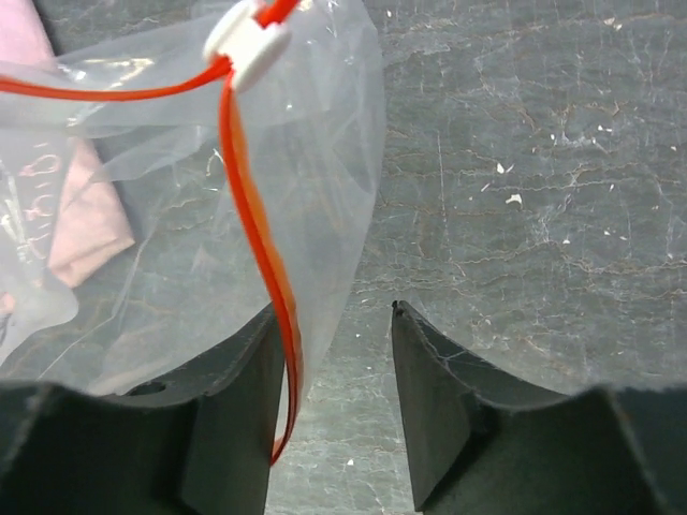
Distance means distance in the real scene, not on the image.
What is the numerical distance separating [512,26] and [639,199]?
0.516ft

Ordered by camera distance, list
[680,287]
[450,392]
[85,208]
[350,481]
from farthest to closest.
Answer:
[85,208], [350,481], [680,287], [450,392]

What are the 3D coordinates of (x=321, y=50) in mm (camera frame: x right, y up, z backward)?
(-18, 172, -345)

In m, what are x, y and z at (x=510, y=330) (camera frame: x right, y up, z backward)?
(0.119, -0.051, -0.297)

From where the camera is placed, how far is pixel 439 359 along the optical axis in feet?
0.302

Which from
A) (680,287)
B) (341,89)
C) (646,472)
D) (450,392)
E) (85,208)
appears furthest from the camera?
(85,208)

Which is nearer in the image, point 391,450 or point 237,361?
point 237,361

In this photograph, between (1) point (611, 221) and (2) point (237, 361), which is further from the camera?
(1) point (611, 221)

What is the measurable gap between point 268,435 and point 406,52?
31.4 centimetres

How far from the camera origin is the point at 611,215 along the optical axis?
0.942 feet

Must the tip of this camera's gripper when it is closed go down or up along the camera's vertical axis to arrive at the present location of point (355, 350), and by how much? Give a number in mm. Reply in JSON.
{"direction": "down", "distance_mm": 54}

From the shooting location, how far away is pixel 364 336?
323 millimetres

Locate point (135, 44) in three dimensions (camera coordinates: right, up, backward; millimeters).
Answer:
(-201, 208, -402)

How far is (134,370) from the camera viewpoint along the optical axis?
372 millimetres

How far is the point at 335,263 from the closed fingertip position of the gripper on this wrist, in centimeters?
18.5

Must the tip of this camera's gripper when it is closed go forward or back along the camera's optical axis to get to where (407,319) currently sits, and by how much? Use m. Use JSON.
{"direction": "back", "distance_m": 0.021}

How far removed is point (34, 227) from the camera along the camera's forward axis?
37.9cm

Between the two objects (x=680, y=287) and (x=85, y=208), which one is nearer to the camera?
(x=680, y=287)

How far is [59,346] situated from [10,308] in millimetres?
65

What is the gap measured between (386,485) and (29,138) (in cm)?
43.1

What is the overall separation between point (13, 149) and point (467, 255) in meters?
0.412

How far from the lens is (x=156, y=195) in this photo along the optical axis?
382 millimetres

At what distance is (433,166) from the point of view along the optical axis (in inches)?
12.63

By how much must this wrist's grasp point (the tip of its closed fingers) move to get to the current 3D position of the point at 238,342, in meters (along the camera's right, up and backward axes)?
(-0.024, -0.004, 0.046)

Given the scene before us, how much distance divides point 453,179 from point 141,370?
31.2cm

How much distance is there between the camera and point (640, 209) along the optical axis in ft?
0.928

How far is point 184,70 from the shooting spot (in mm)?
380
